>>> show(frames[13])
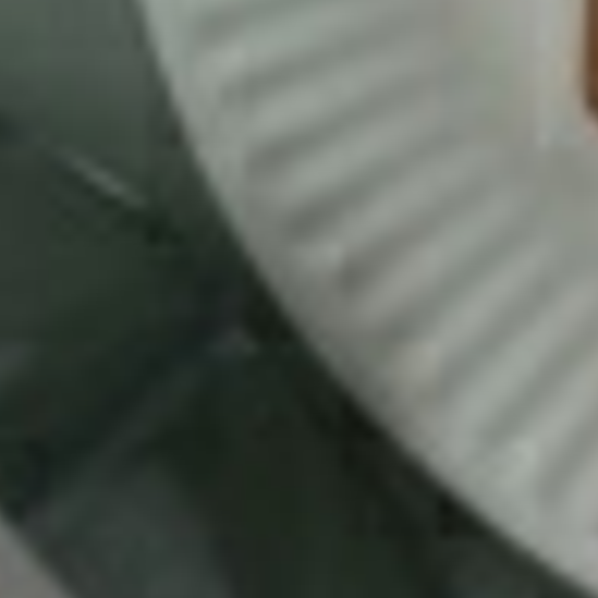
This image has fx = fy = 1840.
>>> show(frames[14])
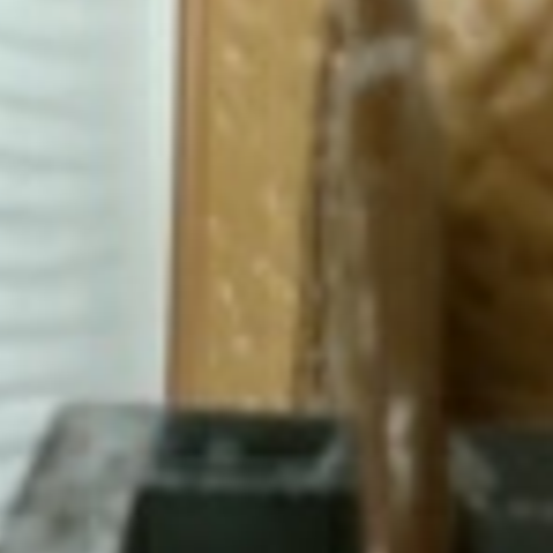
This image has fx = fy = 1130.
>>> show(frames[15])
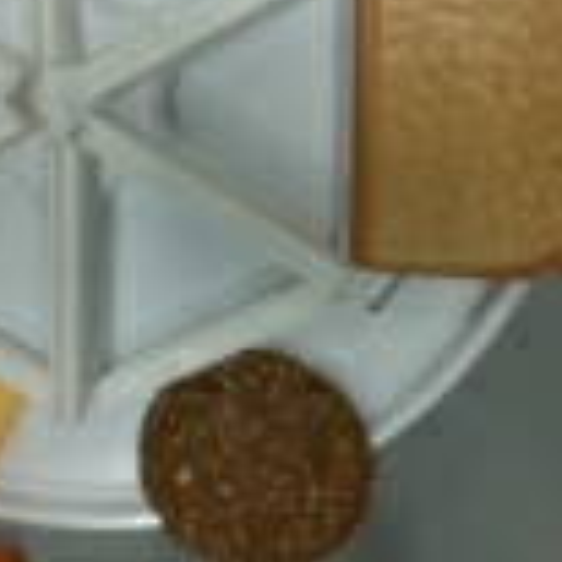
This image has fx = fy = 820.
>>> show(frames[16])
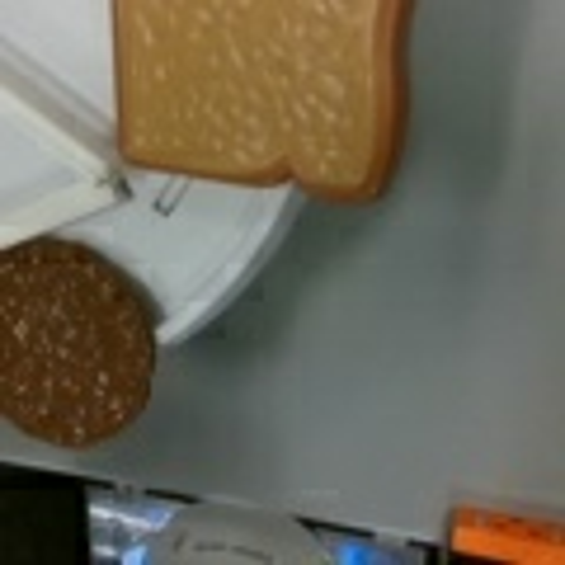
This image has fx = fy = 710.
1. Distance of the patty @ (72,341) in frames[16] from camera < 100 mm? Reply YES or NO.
NO.
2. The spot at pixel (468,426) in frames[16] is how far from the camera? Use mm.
330
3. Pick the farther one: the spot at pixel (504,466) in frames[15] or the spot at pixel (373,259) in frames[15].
spot at pixel (504,466) in frames[15]
